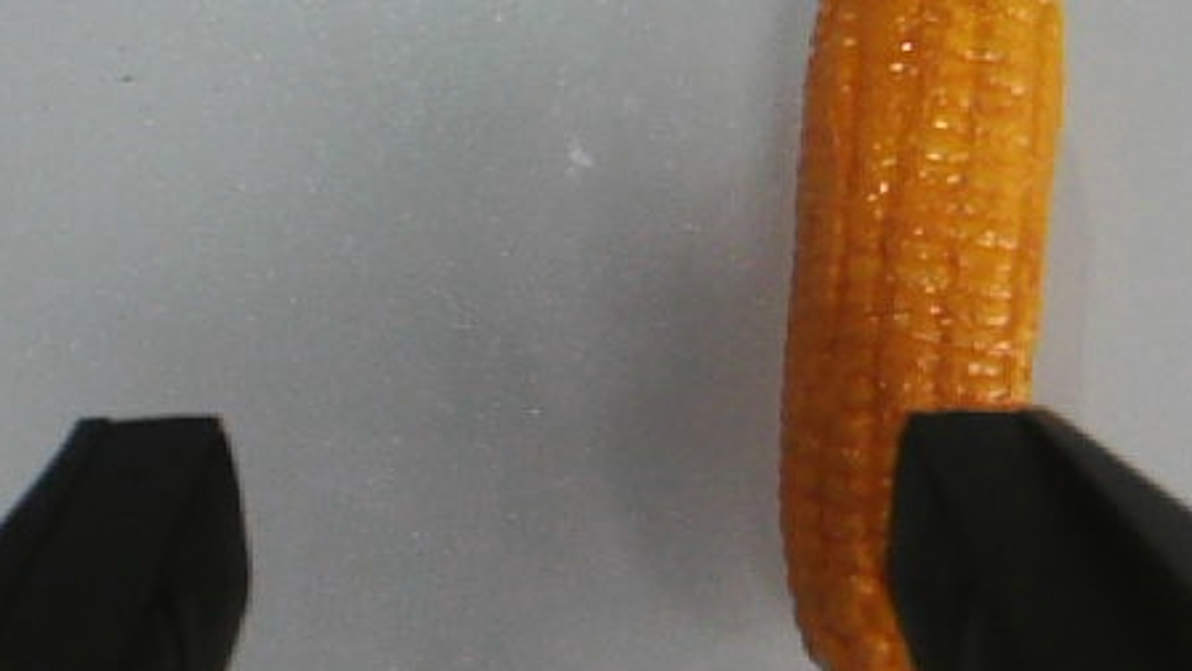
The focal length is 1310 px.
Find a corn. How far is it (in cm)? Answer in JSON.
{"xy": [935, 65], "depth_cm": 22.1}
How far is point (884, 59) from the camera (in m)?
0.225
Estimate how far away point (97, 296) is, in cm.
27.2
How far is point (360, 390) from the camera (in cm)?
26.1
